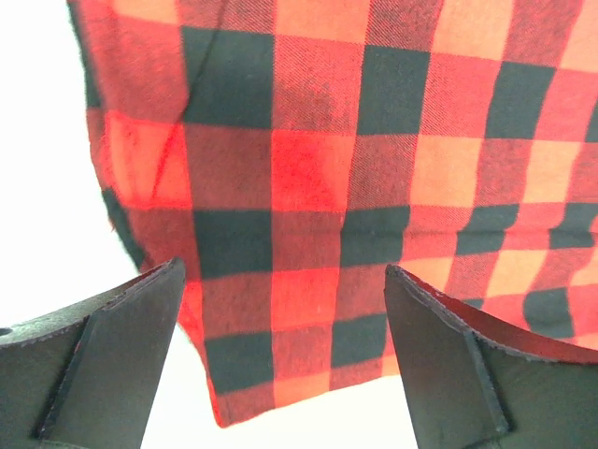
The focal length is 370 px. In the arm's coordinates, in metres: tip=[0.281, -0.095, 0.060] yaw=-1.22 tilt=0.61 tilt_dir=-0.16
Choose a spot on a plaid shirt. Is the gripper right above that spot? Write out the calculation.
Plaid shirt: pixel (291, 145)
Going straight down, the gripper lands at: (260, 234)
Offset right in the image ≈ 0.015 m
Offset up in the image ≈ 0.044 m
Image right, in the arm's axes = (cos(yaw), sin(yaw)) = (cos(-1.22), sin(-1.22)) = (0.344, -0.939)
Image up, in the arm's axes = (-sin(yaw), cos(yaw)) = (0.939, 0.344)
Move = offset right × image right + offset up × image up = 0.015 × (0.344, -0.939) + 0.044 × (0.939, 0.344) = (0.046, 0.001) m
New position = tip + move = (0.281, -0.095) + (0.046, 0.001) = (0.327, -0.094) m
Length of the move = √(0.046² + 0.001²) = 0.046 m
Lined up (within 0.02 m)? 0.046 ≥ 0.02, so no
